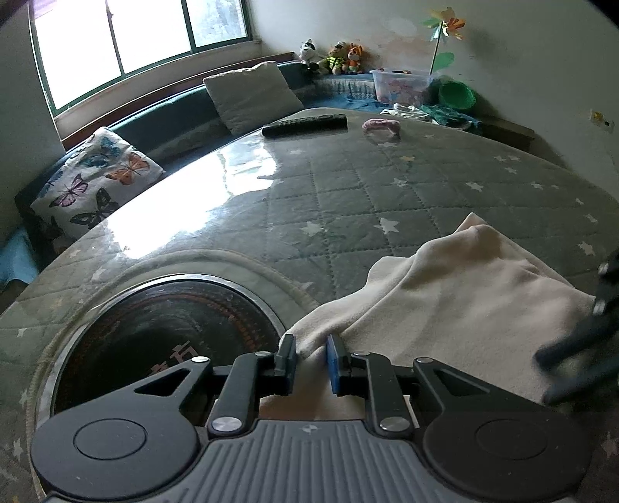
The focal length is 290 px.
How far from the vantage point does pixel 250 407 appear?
7.1 centimetres

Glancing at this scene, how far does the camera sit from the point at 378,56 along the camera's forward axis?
166.7 centimetres

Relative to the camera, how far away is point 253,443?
0.180 feet

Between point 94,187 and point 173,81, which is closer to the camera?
point 94,187

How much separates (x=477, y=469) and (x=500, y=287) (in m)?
0.156

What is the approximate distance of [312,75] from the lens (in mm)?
1950

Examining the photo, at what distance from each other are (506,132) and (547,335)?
5.689ft

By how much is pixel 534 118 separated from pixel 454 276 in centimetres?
190.2

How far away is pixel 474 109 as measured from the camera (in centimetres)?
144.3

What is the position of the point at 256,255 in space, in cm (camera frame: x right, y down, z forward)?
(-5.0, -1.5, 25.9)

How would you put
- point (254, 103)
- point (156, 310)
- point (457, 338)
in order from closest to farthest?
1. point (457, 338)
2. point (156, 310)
3. point (254, 103)

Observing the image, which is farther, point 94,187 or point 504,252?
point 94,187

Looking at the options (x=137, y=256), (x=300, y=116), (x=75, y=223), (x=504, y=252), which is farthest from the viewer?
(x=75, y=223)

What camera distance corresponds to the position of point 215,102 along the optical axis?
60.69 inches

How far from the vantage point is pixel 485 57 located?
3.803ft

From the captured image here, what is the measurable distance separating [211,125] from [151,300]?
1.780 metres

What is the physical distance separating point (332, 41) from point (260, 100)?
90.8 cm

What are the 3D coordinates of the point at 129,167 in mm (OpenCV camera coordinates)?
(-896, -511, 1142)

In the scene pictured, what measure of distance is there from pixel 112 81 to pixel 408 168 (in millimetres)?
2586

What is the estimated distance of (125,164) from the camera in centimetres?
113.5

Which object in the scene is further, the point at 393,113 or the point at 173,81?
the point at 173,81

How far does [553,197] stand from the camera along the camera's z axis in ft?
0.897

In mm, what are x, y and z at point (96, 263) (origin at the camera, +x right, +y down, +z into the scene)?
(-277, -11, 295)
